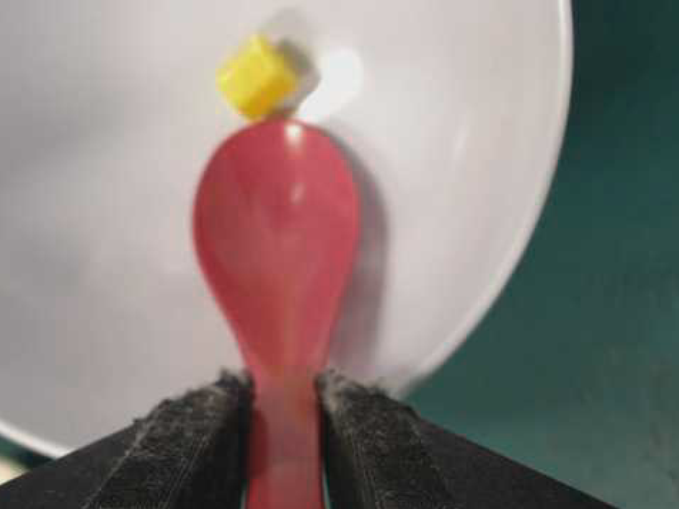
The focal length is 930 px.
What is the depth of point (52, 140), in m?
0.222
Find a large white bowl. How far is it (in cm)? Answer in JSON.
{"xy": [22, 216], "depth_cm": 21.8}
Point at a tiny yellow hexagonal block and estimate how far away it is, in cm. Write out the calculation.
Location: (257, 74)
Edges: (231, 103), (280, 54)
Size in pixels = √((280 − 231)² + (103 − 54)²) = 69 px
Actual size ≈ 1.5 cm
Distance from the camera = focal length × actual size / size in pixels = 930 × 1.5 / 69 = 20.2 cm
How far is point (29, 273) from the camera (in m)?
0.214
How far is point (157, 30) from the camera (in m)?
0.222
